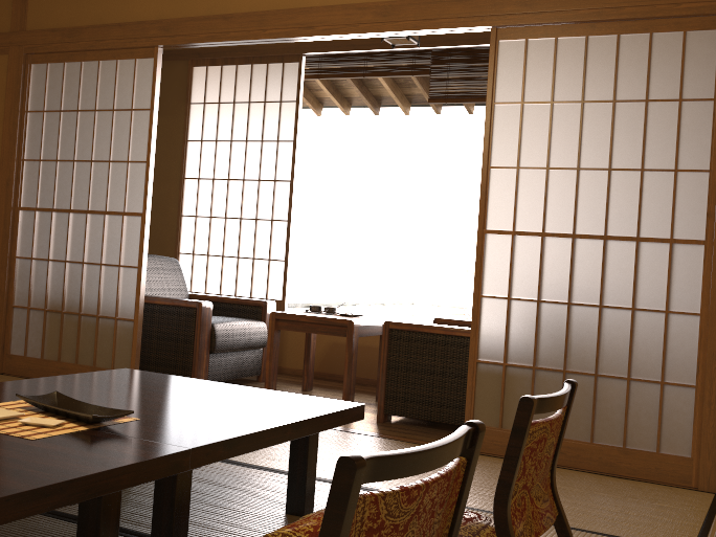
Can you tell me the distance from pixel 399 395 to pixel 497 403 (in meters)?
2.10

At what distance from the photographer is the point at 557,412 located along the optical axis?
7.78 feet

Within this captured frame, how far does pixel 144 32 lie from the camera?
16.6 ft

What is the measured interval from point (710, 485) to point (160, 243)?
4.49m

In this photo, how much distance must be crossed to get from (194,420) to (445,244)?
10.2m

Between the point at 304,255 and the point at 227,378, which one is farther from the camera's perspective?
the point at 304,255

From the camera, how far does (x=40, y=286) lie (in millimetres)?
8623

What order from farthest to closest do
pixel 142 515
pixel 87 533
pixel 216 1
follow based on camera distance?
pixel 216 1 → pixel 142 515 → pixel 87 533

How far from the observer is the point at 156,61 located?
507cm

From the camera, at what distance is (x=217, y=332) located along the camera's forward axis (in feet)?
17.8

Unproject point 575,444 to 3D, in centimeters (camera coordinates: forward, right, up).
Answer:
(409, 93, -76)

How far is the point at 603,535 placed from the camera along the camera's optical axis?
3.06 meters

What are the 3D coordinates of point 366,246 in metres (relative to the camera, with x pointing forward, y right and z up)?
(13.02, 0.12, 0.31)

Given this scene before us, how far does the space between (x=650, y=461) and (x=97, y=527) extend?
2626 mm

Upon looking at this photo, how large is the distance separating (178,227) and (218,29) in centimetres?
242

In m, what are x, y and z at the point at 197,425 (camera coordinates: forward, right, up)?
(2.45, -0.43, -0.42)

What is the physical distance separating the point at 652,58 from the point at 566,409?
5454mm

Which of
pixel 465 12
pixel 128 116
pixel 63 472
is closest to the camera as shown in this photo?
pixel 63 472

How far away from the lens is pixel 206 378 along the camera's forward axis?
5402 mm

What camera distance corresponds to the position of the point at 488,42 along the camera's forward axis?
19.7ft

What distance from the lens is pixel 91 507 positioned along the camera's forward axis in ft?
6.75

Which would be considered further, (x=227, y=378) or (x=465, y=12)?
(x=227, y=378)

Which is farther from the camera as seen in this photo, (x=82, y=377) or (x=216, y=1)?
(x=216, y=1)
